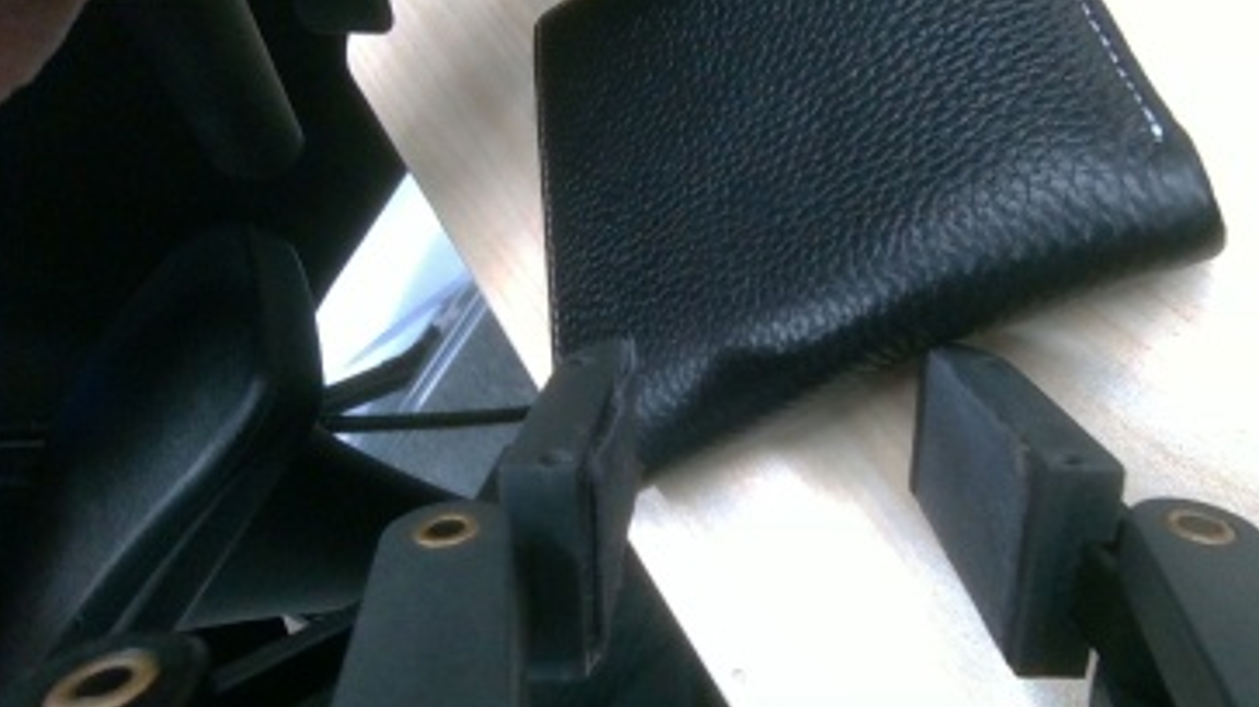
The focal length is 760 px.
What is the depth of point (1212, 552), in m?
0.060
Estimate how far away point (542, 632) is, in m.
0.071
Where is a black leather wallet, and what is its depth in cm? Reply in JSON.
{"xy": [872, 154], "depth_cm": 10.9}
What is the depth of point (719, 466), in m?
0.133
